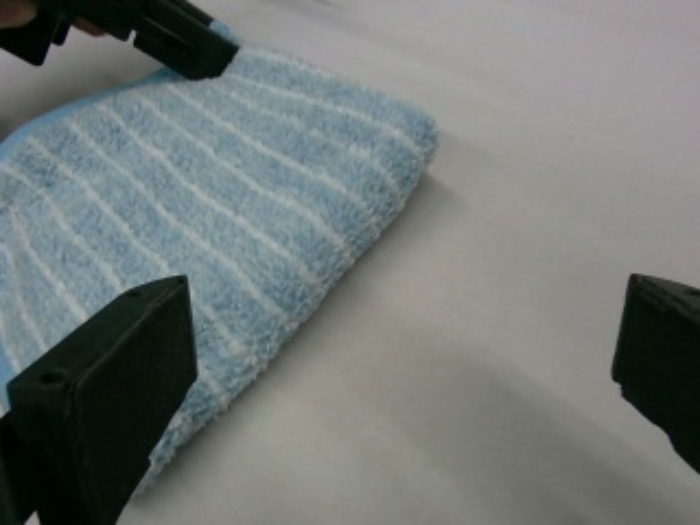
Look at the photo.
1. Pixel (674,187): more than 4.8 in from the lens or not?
yes
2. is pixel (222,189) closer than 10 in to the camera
yes
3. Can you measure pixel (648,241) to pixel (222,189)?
6 in
